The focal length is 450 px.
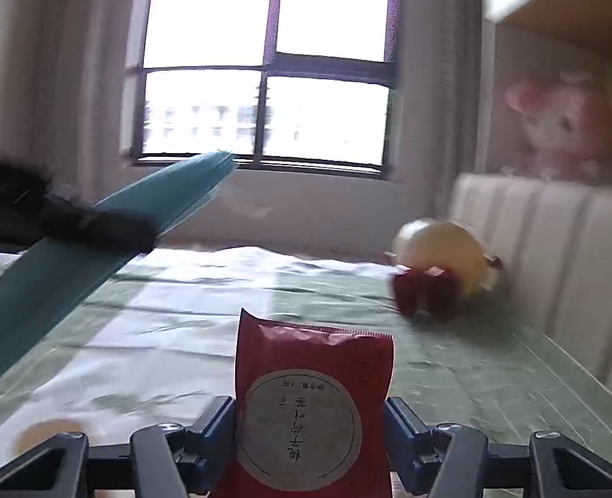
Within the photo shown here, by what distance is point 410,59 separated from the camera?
6.846ft

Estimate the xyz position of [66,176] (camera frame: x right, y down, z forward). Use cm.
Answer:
(-123.2, -40.2, 207.1)

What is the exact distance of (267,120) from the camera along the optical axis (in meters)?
2.240

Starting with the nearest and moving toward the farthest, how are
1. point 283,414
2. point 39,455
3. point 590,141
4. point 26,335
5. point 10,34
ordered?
point 39,455, point 283,414, point 26,335, point 590,141, point 10,34

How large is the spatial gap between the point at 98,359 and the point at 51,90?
2.008m

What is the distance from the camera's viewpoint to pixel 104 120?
213.6 cm

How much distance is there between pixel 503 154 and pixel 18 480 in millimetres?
1492

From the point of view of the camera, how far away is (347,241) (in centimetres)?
226.0

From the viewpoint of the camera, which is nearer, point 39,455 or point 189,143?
point 39,455

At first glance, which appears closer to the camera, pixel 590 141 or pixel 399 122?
pixel 590 141

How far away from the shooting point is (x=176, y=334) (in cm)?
73.7

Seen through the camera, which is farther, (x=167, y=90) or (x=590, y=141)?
(x=167, y=90)

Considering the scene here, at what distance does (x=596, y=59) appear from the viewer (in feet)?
4.002

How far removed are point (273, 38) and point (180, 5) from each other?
0.578 m

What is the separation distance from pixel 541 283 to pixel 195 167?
74.3cm

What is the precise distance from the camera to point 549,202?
0.783 m

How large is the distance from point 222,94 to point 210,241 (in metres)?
0.774

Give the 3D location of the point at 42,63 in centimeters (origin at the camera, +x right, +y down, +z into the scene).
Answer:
(-140.8, -104.4, 197.7)

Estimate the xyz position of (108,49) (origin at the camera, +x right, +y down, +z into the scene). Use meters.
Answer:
(-1.039, -1.090, 2.062)

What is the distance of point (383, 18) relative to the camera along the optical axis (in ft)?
7.051

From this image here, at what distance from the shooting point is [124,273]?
3.577 ft

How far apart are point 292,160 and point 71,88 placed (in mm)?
1240

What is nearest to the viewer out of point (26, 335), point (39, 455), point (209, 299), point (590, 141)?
point (39, 455)
